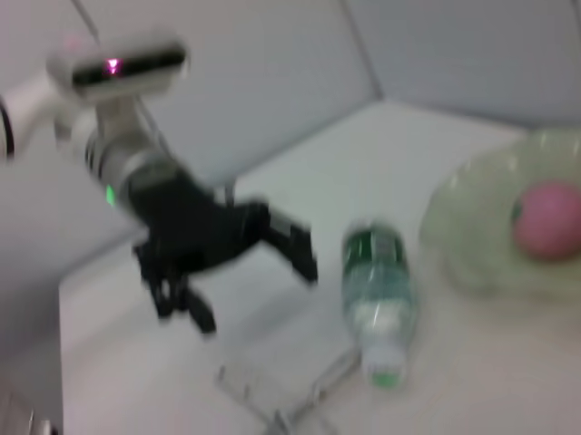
Estimate the true distance between the spot at [453, 229] and the spot at [346, 97].
19.2 in
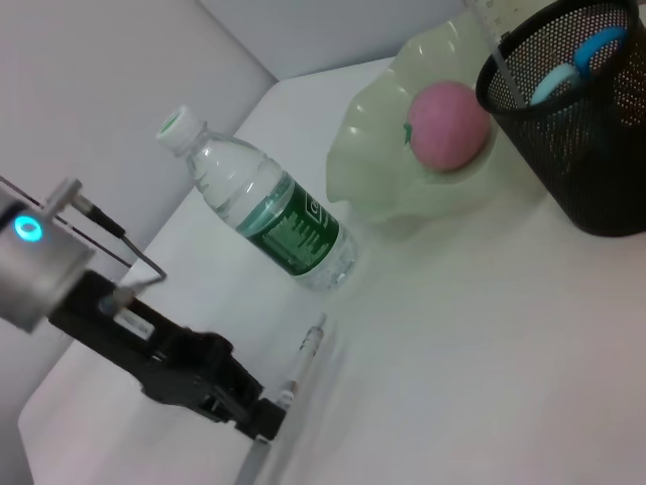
Estimate the true distance between the spot at [553, 402] and the spot at [51, 351].
28.1 in
